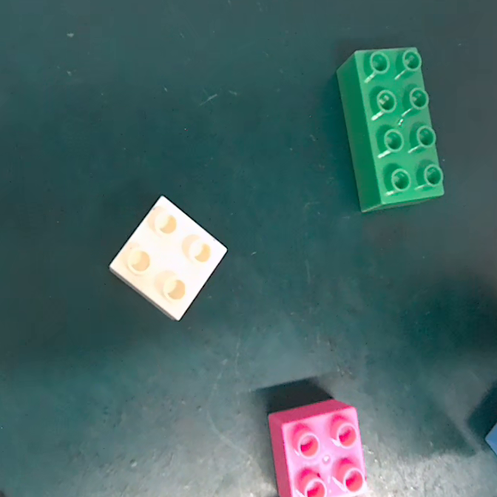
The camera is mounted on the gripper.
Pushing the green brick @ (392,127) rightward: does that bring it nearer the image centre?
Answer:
no
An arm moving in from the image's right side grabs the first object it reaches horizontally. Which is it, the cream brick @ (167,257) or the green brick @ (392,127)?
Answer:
the green brick
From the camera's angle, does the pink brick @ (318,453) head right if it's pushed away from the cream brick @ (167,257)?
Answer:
yes
